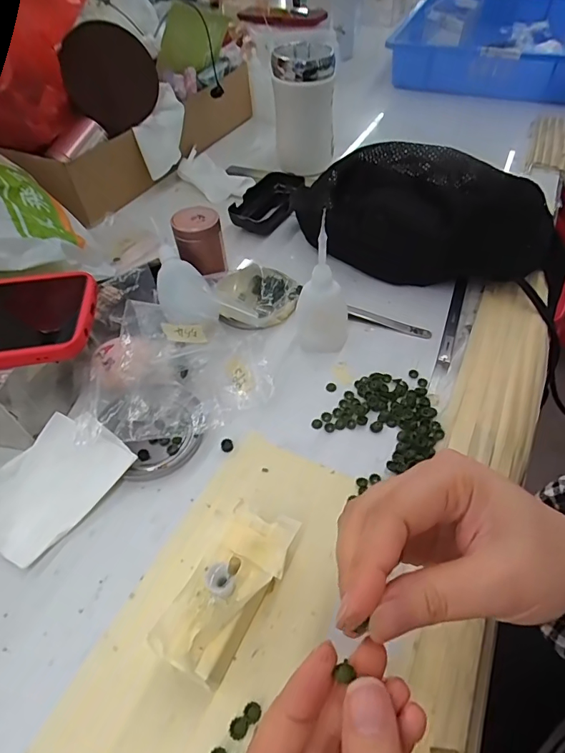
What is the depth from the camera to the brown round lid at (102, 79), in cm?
49.7
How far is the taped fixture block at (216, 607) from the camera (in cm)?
24.9
